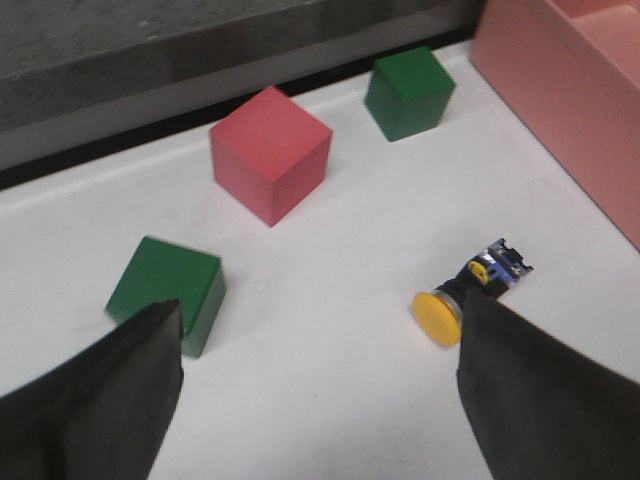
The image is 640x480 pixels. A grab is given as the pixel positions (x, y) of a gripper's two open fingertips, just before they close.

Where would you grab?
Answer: [[356, 95], [456, 114]]

